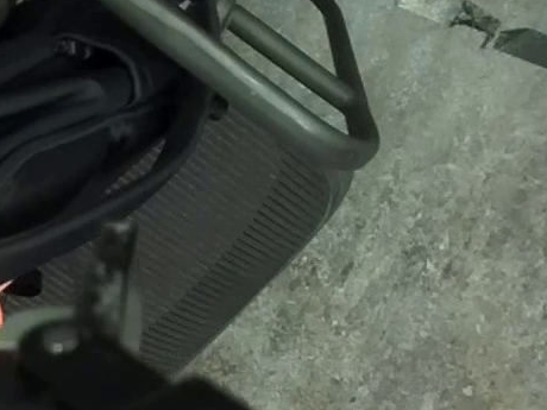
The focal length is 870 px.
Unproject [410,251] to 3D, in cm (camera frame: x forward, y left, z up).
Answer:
(154.0, -23.4, -7.8)

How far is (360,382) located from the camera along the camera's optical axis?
1664mm

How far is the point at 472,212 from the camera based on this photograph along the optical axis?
59.50 inches

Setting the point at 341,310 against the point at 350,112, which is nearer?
the point at 350,112

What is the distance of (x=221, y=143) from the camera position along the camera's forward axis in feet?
2.930

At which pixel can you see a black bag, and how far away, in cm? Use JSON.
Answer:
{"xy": [6, 156], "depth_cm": 51.6}

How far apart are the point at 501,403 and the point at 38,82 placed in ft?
4.448

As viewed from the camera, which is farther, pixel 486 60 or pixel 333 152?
pixel 486 60

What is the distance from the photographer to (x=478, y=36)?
136.0 cm

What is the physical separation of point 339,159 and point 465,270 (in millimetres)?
925

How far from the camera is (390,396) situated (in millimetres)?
1688

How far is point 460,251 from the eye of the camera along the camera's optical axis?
154.6cm

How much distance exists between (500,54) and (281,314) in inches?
22.97

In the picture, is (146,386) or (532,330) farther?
(532,330)

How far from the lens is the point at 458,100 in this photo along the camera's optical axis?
1409 mm

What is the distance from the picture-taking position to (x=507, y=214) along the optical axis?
1519mm

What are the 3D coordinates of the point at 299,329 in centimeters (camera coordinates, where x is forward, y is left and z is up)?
(159.7, -4.3, -22.3)

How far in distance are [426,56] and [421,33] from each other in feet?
0.125
